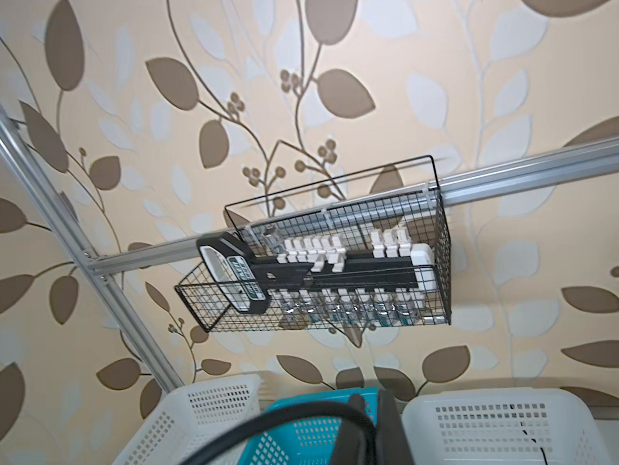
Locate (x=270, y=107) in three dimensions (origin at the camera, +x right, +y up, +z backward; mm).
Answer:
(-55, 179, -499)

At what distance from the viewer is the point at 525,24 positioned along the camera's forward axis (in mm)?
317

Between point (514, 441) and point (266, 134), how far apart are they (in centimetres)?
59.4

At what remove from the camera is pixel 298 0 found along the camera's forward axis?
420mm

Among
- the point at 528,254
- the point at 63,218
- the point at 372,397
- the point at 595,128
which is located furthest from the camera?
the point at 63,218

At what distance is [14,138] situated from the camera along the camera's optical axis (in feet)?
2.540

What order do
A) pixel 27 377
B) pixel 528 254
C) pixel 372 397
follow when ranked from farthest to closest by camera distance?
pixel 27 377, pixel 372 397, pixel 528 254

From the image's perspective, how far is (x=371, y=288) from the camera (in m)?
0.356

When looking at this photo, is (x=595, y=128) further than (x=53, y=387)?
No

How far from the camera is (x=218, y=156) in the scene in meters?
0.582

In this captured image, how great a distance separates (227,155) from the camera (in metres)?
0.571

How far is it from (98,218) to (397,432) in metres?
0.870

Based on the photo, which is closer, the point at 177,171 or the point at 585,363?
the point at 585,363

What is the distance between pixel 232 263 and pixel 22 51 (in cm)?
57.7

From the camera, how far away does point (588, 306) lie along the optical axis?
0.402 meters

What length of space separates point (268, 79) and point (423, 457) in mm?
584

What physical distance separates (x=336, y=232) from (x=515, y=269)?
28.4 cm

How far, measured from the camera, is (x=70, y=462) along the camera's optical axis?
78.4 cm

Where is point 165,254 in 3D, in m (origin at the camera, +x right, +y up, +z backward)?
(-0.291, -0.042, -0.725)

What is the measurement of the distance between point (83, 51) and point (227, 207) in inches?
13.19

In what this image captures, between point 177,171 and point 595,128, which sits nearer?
point 595,128

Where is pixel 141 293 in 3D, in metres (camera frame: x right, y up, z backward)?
(-0.396, -0.139, -0.857)

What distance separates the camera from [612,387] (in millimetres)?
431
